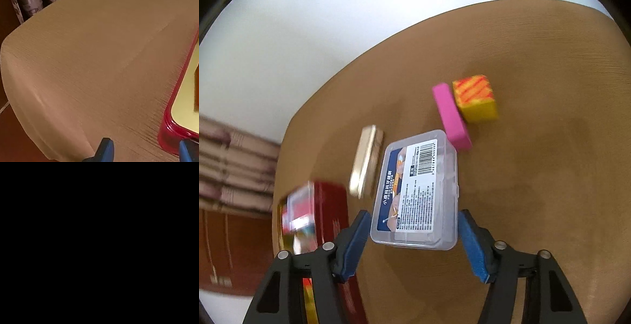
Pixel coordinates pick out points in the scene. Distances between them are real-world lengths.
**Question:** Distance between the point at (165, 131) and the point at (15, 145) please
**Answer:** 881 mm

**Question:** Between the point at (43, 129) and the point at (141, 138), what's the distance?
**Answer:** 234 mm

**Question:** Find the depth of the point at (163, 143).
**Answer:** 149 mm

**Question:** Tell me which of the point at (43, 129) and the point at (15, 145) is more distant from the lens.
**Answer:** the point at (15, 145)

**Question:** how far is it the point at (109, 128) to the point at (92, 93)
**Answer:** 49 mm

